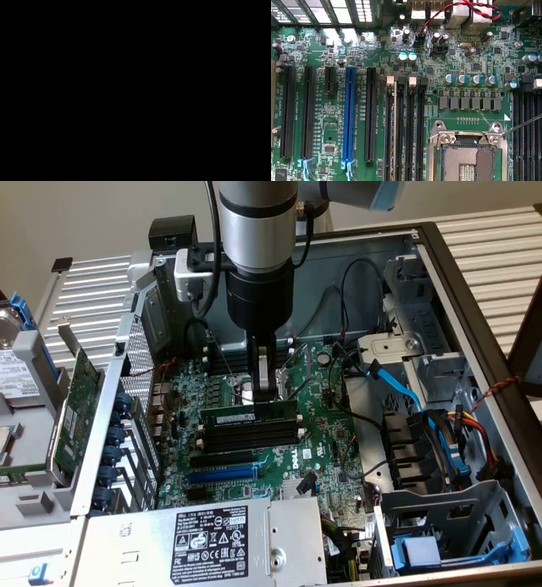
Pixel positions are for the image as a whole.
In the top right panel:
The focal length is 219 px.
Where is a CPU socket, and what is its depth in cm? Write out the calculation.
Pixel: (468, 171)
Edge pixels: (428, 168), (507, 171)
Size in the image = √((507 - 428)² + (171 - 168)²) = 79 px
True size ≈ 7.7 cm
Distance = focal length × true size / size in the image = 219 × 7.7 / 79 = 21.3 cm
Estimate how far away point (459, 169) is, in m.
0.211
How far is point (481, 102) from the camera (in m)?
0.211
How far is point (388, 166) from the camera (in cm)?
21.3
